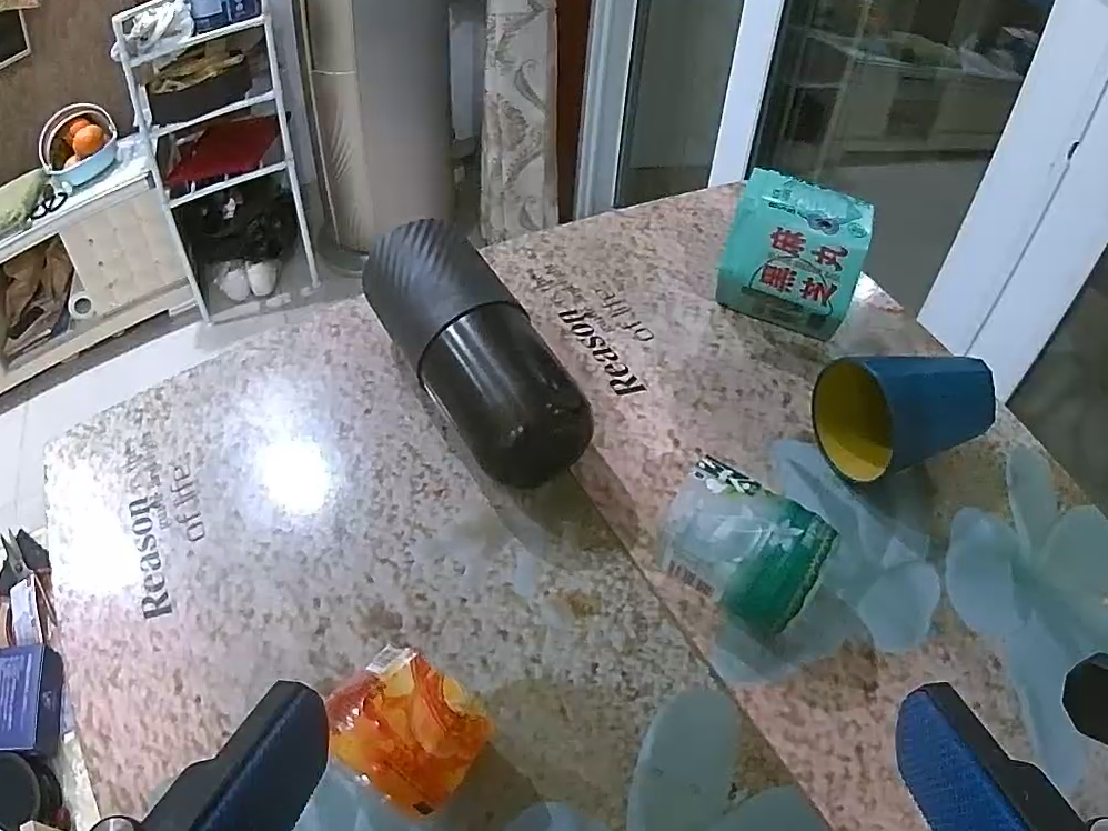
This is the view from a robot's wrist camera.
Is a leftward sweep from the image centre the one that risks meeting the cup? no
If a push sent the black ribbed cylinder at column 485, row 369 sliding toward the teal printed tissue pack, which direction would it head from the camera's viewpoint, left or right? right
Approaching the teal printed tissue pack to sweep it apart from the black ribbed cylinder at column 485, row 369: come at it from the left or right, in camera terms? left
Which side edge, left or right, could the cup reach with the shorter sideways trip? right
